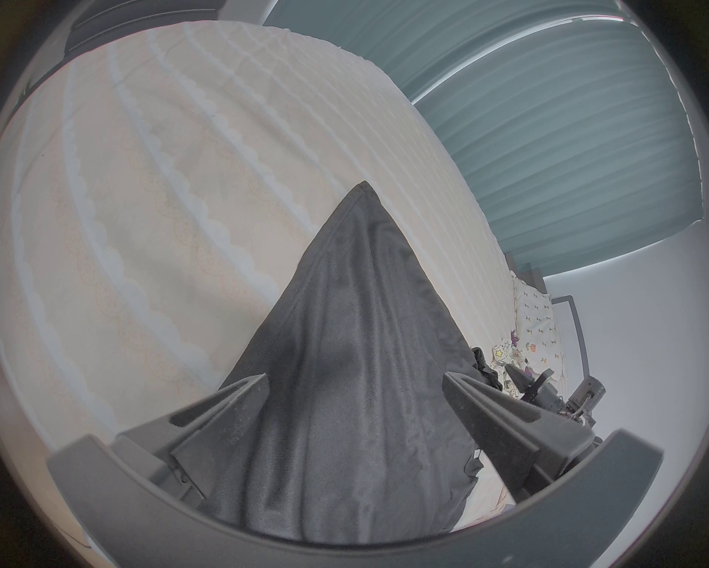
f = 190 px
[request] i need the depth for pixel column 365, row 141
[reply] 30 cm
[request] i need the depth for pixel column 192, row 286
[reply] 11 cm
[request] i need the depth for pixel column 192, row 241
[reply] 11 cm
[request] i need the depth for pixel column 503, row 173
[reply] 101 cm
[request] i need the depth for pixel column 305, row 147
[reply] 20 cm
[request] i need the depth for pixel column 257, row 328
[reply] 13 cm
